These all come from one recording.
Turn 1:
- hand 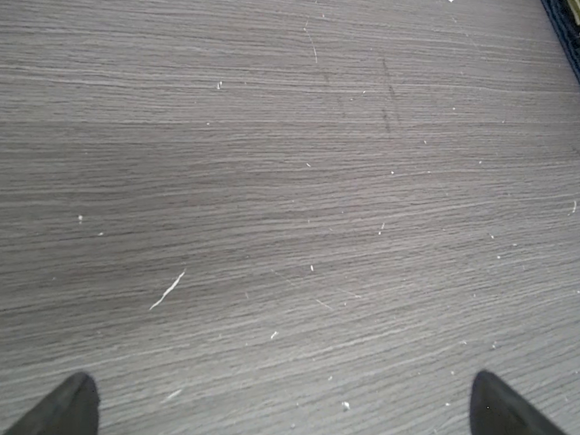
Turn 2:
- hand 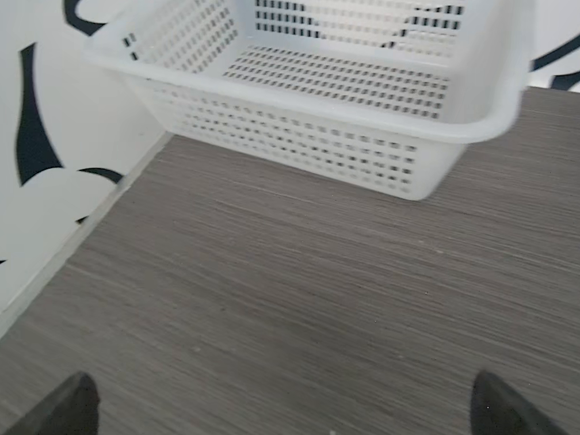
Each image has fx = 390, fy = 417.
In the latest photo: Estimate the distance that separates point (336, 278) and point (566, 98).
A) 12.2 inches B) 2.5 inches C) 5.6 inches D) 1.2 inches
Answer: A
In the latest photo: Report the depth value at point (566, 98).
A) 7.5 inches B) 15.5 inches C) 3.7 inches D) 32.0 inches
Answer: B
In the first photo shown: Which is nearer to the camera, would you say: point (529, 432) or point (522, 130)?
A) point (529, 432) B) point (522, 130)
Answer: A
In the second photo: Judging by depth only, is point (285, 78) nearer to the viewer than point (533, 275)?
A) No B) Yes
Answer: A
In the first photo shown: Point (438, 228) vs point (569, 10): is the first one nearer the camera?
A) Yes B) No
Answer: A
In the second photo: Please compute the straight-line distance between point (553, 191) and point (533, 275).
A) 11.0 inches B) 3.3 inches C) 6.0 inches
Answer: B
